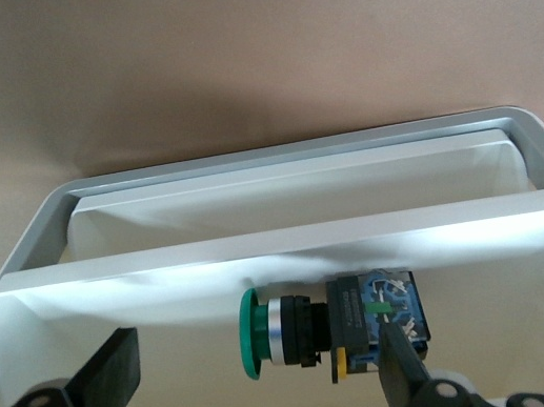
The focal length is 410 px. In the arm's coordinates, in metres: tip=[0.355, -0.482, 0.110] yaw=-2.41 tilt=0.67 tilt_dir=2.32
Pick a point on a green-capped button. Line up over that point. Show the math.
Green-capped button: at (295, 329)
Spot straight below the gripper: (262, 324)
Error right in the picture ≈ 0.014 m
Error up in the picture ≈ 0.001 m
Picture right, in the arm's axes = (cos(yaw), sin(yaw)) = (cos(-2.41), sin(-2.41)) = (-0.744, -0.668)
Picture up, in the arm's axes = (-sin(yaw), cos(yaw)) = (0.668, -0.744)
Move = error right * picture right + error up * picture up = 0.014 * (-0.744, -0.668) + 0.001 * (0.668, -0.744) = (-0.010, -0.010) m
New position = tip + move = (0.355, -0.482) + (-0.010, -0.010) = (0.345, -0.492) m
Distance to move = sqrt((-0.010)^2 + (-0.010)^2) = 0.014 m
Lined up to begin with (within 0.02 m)? 0.014 < 0.02, so yes
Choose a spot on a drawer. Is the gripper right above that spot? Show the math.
Drawer: at (474, 238)
Spot straight below the gripper: (262, 324)
Error right in the picture ≈ 0.086 m
Error up in the picture ≈ 0.029 m
Picture right, in the arm's axes = (cos(yaw), sin(yaw)) = (cos(-2.41), sin(-2.41)) = (-0.744, -0.668)
Picture up, in the arm's axes = (-sin(yaw), cos(yaw)) = (0.668, -0.744)
Move = error right * picture right + error up * picture up = 0.086 * (-0.744, -0.668) + 0.029 * (0.668, -0.744) = (-0.045, -0.079) m
New position = tip + move = (0.355, -0.482) + (-0.045, -0.079) = (0.310, -0.561) m
Distance to move = sqrt((-0.045)^2 + (-0.079)^2) = 0.091 m
Lined up (within 0.02 m)? 0.091 >= 0.02, so no
